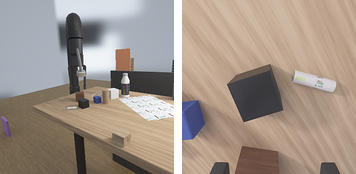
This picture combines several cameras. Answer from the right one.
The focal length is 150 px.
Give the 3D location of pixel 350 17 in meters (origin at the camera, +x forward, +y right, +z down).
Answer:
(0.160, 0.089, -0.076)

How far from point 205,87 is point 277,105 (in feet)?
0.316

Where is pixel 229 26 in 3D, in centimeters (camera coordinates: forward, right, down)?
(16.5, -4.3, -6.6)

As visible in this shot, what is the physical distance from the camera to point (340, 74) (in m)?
0.179

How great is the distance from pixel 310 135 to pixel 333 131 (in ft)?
0.104

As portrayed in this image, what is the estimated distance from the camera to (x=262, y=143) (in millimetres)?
210

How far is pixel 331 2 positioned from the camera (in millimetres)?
157

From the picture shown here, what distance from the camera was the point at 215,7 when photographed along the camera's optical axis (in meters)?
0.160

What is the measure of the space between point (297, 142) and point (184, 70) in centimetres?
17.2

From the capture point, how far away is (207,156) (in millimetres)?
217

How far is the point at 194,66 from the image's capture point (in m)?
0.179

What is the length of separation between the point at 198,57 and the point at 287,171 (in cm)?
20.0

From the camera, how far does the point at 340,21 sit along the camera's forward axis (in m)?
0.162

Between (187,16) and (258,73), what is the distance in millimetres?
101

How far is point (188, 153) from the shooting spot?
21.6 centimetres

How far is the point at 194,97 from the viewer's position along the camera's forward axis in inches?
7.51

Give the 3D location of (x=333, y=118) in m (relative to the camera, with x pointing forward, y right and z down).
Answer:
(0.197, 0.086, 0.042)
